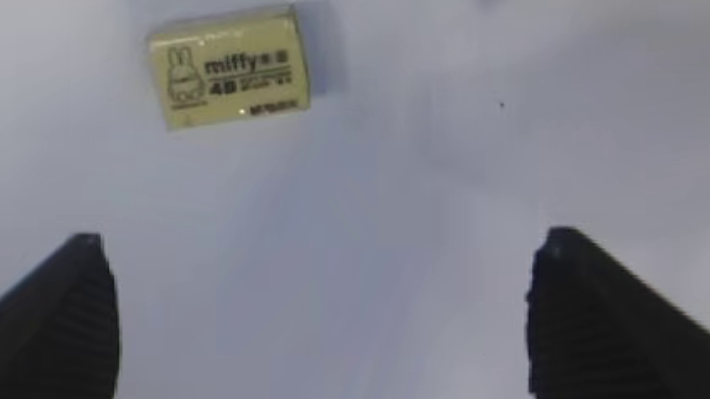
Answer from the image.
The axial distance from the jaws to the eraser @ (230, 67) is 62 millimeters.
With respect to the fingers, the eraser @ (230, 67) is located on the left.
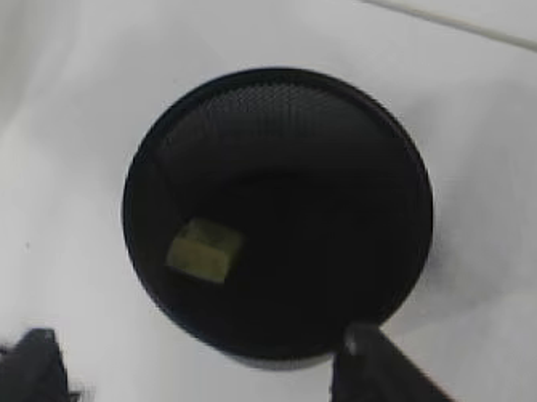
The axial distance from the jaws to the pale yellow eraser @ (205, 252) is 144 millimeters.
